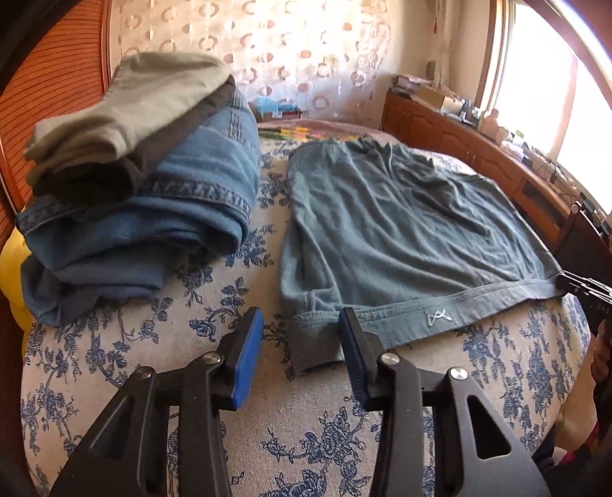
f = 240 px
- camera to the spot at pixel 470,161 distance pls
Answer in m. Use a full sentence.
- In camera coordinates, the spot at pixel 470,161 has a depth of 1.157 metres.
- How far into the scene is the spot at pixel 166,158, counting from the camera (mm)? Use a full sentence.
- From the lens, the spot at pixel 166,158 is about 117 millimetres away.
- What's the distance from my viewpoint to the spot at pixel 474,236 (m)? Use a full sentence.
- The camera is separated from the spot at pixel 474,236 by 0.206 metres.
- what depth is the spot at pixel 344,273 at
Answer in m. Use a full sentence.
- In camera coordinates, the spot at pixel 344,273 has a depth of 0.163 metres.
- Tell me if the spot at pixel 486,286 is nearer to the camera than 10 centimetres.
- no
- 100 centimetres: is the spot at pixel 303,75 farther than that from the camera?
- yes
